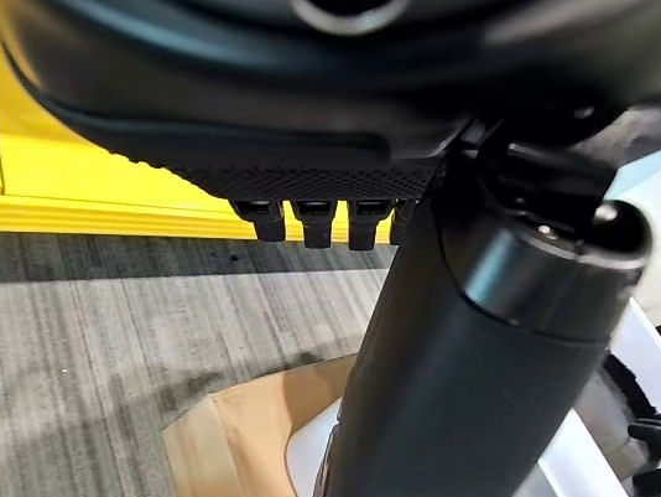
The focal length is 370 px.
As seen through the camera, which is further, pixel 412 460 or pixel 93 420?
pixel 93 420

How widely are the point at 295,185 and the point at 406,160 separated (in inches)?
1.10

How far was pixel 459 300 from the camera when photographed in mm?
70

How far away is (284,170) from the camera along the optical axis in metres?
0.080

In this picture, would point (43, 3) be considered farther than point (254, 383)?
No

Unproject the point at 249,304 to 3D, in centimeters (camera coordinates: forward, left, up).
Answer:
(68.3, 15.0, -10.3)

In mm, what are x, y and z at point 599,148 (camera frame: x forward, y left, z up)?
(60, -43, 16)

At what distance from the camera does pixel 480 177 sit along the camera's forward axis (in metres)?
0.066

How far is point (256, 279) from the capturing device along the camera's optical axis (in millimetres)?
729

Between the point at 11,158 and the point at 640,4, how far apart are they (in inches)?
18.96

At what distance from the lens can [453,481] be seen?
0.280ft

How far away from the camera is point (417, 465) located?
86 millimetres

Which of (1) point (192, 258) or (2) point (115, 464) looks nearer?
(2) point (115, 464)

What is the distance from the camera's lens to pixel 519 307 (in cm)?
6.6

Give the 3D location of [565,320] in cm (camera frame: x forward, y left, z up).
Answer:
(6.5, -4.2, -1.3)

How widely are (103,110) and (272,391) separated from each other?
419mm

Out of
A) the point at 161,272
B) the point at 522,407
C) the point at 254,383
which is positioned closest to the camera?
the point at 522,407

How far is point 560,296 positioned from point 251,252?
2.393 ft

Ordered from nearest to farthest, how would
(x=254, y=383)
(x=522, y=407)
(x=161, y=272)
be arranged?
(x=522, y=407) → (x=254, y=383) → (x=161, y=272)

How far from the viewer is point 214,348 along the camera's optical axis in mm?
598

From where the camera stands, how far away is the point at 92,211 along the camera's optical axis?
40.4 centimetres

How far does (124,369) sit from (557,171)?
580 mm

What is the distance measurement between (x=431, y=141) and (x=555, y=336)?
0.138ft
